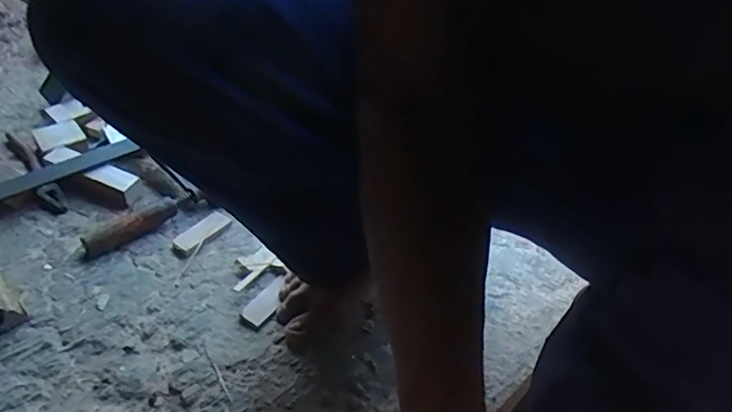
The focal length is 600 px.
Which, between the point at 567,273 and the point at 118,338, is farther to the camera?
the point at 567,273

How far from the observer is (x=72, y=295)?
66.4cm

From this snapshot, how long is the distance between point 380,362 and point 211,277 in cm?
22.7

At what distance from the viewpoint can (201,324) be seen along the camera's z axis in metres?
0.65

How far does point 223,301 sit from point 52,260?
0.21 meters

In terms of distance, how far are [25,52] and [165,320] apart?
0.70 meters

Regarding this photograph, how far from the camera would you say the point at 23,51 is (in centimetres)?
108.7

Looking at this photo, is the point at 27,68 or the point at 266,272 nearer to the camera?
the point at 266,272

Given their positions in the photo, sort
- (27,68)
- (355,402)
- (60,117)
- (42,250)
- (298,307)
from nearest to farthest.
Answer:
(355,402) → (298,307) → (42,250) → (60,117) → (27,68)

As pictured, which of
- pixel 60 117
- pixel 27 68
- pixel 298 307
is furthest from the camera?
pixel 27 68

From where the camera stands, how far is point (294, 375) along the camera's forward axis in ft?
1.97

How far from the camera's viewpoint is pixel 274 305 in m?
0.67

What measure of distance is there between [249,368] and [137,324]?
0.14m

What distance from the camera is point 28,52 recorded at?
42.51 inches

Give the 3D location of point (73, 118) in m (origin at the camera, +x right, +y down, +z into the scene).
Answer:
(-0.415, -0.124, 0.853)

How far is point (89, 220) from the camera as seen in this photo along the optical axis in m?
0.76

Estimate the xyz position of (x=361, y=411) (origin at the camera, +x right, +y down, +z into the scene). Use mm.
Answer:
(-4, 196, 573)

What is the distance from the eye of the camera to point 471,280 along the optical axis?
34.9 centimetres

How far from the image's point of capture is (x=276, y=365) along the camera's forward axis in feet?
2.00

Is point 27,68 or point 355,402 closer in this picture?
point 355,402

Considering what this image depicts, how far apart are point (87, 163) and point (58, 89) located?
209 millimetres

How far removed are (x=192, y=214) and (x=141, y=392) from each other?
0.847 feet

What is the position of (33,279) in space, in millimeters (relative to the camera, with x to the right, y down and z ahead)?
(-377, 84, 682)
